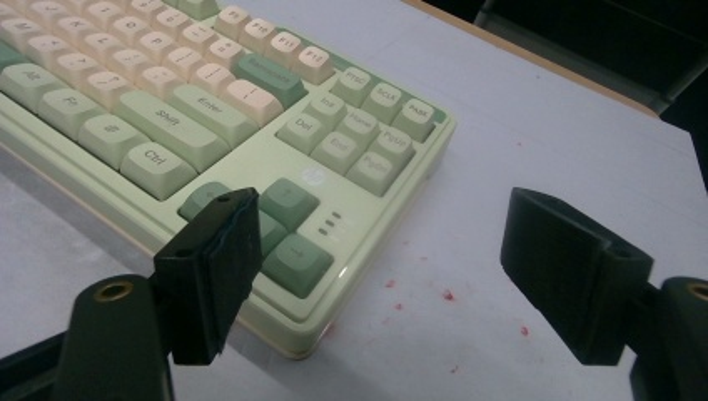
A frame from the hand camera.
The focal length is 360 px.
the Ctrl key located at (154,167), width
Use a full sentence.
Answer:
The estimated width of the Ctrl key located at (154,167) is 0.9 inches.
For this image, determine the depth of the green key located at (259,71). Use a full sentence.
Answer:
The scene depth at the green key located at (259,71) is 7.2 inches.
